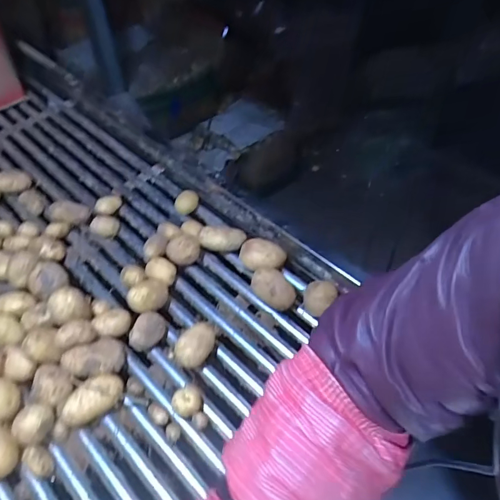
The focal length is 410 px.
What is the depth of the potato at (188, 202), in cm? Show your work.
Opposite edges: (186, 189), (186, 215)
True size: about 4.4 cm
Size in pixels = 215 - 189 = 26 px
Depth = focal length * true size / size in pixels = 410 * 4.4 / 26 = 69.4 cm
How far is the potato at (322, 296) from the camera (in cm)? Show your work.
Opposite edges: (332, 282), (306, 311)
True size: about 5.3 cm
Size in pixels = sqrt((332 - 306)^2 + (311 - 282)^2) = 39 px
Depth = focal length * true size / size in pixels = 410 * 5.3 / 39 = 55.7 cm
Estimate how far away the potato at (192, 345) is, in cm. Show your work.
Opposite edges: (196, 323), (196, 368)
True size: about 5.9 cm
Size in pixels = 368 - 323 = 45 px
Depth = focal length * true size / size in pixels = 410 * 5.9 / 45 = 53.8 cm
